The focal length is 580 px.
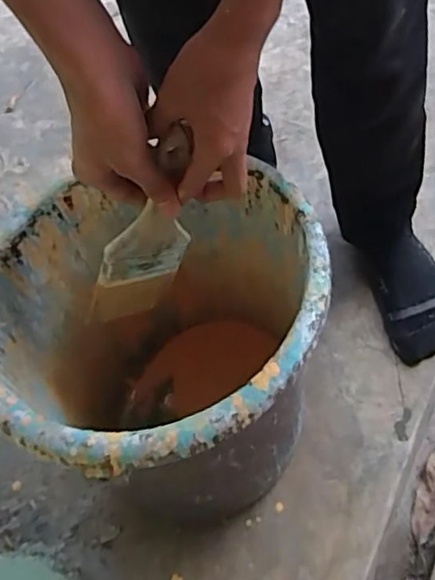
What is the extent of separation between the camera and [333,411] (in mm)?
745

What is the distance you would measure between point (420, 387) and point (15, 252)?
0.491 m

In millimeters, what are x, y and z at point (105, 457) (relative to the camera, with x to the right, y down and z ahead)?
(-68, 100, 430)

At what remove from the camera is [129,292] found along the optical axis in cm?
54.8

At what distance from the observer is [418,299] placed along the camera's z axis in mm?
751

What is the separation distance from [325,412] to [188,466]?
10.09 inches

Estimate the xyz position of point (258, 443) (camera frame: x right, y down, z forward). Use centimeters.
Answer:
(4.0, 12.6, 56.0)

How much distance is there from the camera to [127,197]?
470mm

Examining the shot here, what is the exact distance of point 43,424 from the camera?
0.446m

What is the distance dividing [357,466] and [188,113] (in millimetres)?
483

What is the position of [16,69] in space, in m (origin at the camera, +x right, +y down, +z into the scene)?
(-0.403, -0.451, 1.183)

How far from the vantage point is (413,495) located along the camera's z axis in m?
0.773

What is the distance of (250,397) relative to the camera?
431mm

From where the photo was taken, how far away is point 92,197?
0.584 meters

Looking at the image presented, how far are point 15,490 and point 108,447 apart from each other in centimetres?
38.8

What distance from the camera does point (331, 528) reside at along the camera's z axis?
0.687 metres
